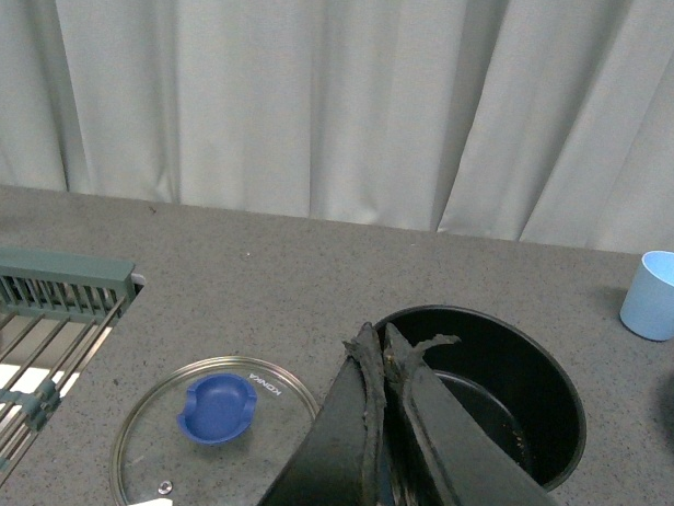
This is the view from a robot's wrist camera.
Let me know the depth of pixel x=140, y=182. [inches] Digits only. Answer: 26.1
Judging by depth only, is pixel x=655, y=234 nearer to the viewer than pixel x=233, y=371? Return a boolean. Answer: False
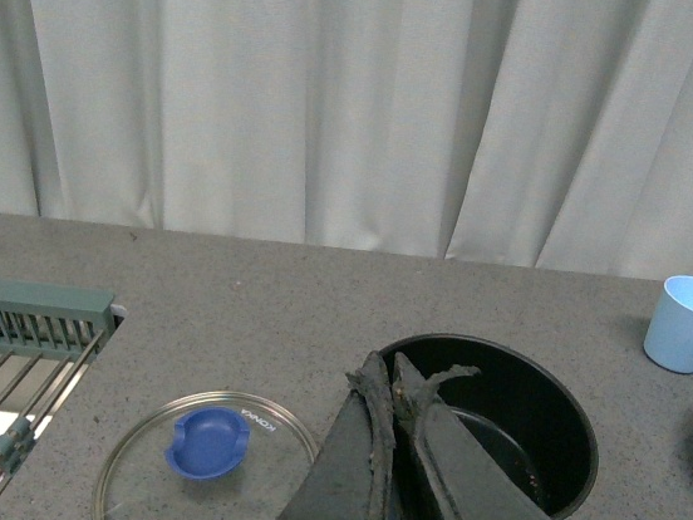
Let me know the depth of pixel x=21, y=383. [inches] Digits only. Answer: 21.1
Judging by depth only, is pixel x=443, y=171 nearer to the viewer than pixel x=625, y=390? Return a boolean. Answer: False
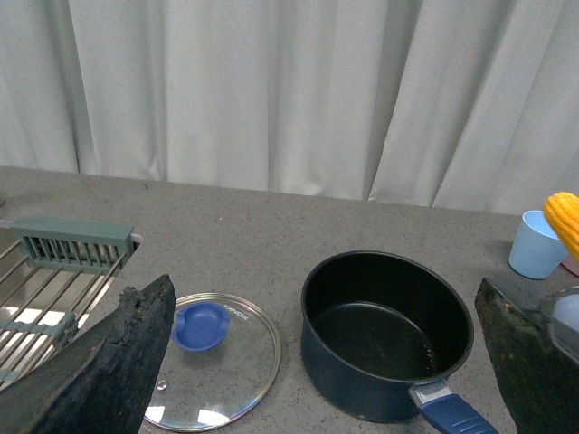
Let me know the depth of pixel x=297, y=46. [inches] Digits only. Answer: 22.5
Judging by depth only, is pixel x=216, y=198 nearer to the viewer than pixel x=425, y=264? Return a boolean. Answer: False
